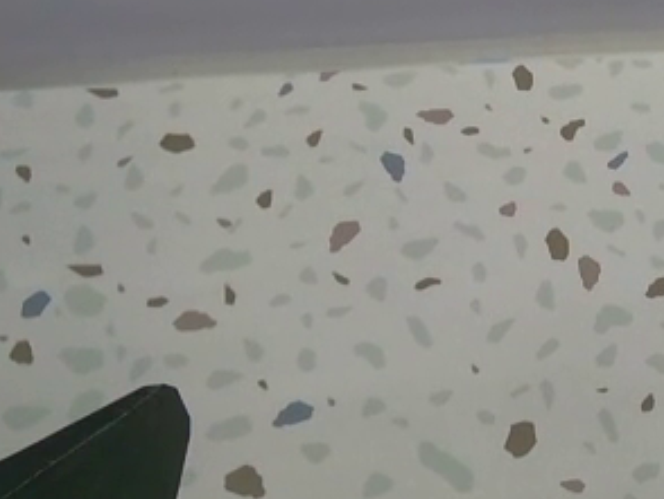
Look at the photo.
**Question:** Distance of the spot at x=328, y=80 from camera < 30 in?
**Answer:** Yes.

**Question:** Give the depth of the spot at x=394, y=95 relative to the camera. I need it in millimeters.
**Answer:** 527 mm.

